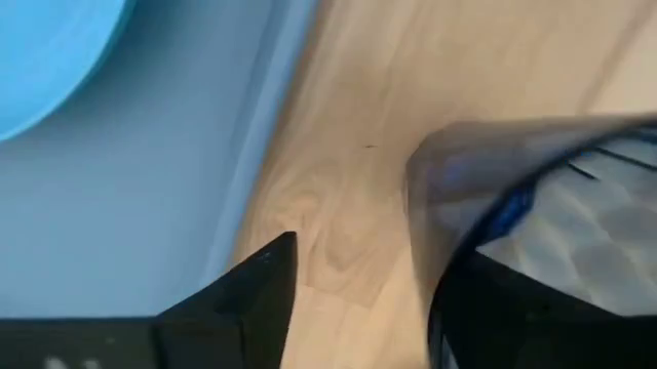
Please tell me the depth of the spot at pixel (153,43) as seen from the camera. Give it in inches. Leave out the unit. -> 6.4
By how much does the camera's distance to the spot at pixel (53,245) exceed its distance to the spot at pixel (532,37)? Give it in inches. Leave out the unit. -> 1.6
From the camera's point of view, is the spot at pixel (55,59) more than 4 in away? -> Yes.
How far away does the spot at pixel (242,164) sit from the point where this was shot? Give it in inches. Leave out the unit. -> 7.0
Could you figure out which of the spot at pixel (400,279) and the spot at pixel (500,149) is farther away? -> spot at pixel (400,279)
